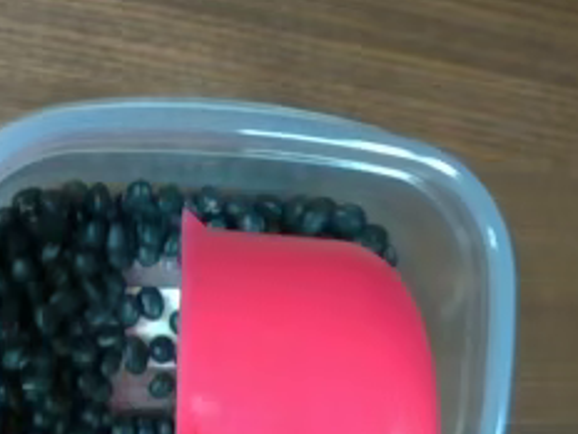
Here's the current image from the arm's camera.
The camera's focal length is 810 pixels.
what is distance of the surface at (x=110, y=372) to the camera
(in cm)
Looks like 24.5 cm.

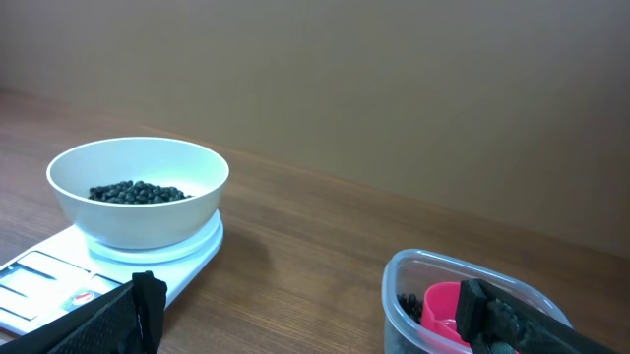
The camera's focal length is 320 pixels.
what is distance of the surface at (x=536, y=185) to the camera
(in cm)
Looks like 55.3 cm.

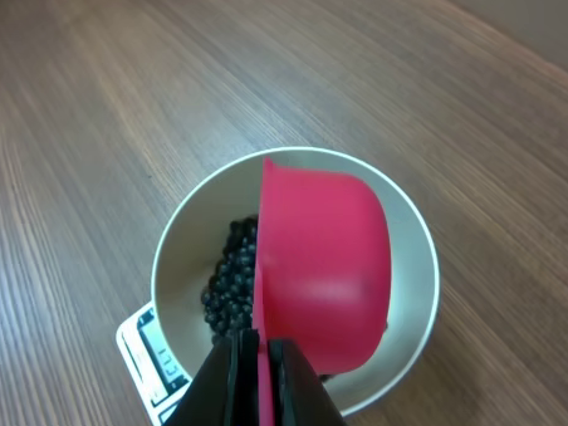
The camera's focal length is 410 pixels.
what is distance of the surface at (x=549, y=43) to the camera
(in cm)
Looks like 39.9 cm.

